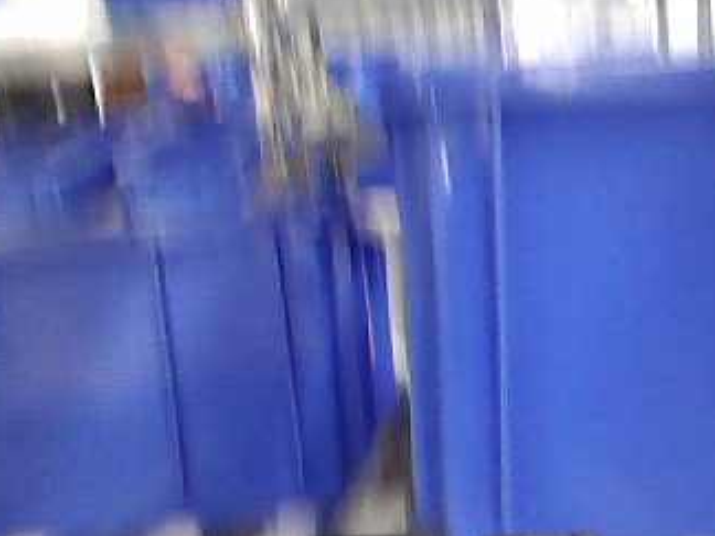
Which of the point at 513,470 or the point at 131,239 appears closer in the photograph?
the point at 513,470

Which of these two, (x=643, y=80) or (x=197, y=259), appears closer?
(x=643, y=80)

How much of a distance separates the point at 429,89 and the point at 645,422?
132mm

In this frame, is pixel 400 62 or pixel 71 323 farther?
pixel 71 323

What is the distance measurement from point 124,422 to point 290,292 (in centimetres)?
11.3

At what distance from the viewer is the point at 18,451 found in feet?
1.959

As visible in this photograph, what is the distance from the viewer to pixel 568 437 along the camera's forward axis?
361 millimetres

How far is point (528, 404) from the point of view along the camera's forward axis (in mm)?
360

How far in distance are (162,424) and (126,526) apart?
5.7 cm

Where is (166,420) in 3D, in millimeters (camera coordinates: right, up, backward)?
(-103, -83, -598)

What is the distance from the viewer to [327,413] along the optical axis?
62.9cm

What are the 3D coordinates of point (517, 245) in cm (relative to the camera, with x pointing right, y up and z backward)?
(5.2, 0.7, -35.2)

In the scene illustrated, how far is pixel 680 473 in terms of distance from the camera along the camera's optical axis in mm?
362

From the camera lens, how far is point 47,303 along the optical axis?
1.932 ft

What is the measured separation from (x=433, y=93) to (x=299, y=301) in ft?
0.898

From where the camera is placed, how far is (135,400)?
59.8 cm

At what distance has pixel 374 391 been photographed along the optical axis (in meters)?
0.726

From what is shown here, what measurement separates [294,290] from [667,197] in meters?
0.284

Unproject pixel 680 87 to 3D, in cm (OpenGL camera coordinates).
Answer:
(10.3, 5.8, -34.1)

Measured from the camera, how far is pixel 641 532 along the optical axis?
1.192ft

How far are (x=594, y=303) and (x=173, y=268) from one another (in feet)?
0.961
